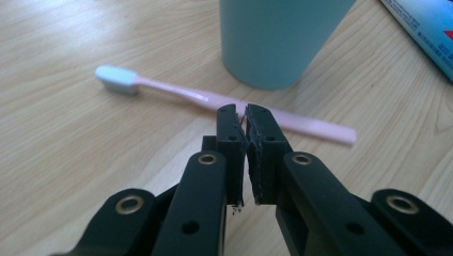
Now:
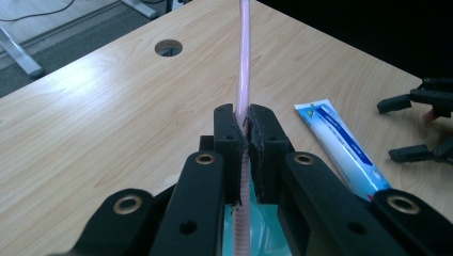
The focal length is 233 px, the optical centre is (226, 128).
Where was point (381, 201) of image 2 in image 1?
on the gripper
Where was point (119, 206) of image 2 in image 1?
on the gripper
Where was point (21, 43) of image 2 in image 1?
out of view
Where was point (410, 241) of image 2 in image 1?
on the gripper
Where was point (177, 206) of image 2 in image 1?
on the gripper
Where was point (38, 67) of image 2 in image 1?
out of view
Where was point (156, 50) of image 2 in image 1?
out of view
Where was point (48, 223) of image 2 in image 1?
[29, 25]
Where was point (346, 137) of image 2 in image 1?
out of view
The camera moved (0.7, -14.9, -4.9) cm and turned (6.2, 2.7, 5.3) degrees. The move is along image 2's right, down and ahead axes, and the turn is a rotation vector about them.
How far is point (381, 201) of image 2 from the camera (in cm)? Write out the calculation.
Match in image 1: it moves with the camera, so can't triangulate
Estimated depth ≈ 6.1 cm
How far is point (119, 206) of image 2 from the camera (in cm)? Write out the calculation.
Match in image 1: it moves with the camera, so can't triangulate
Estimated depth ≈ 6.0 cm
